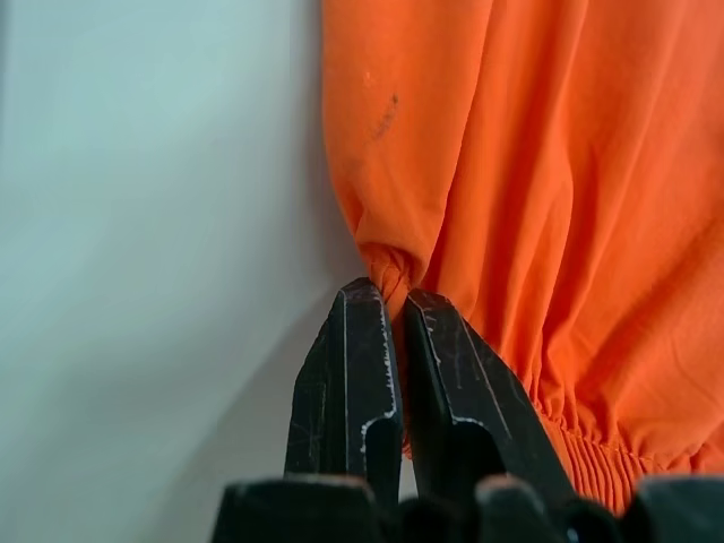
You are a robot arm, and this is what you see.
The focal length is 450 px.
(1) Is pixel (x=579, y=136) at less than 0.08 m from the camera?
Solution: no
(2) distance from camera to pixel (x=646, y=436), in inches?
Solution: 4.4 in
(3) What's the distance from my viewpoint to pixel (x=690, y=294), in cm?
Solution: 11.4 cm
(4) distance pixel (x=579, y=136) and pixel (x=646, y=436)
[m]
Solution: 0.077 m
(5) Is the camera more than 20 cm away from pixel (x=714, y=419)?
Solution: no
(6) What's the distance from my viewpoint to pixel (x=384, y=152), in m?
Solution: 0.086 m
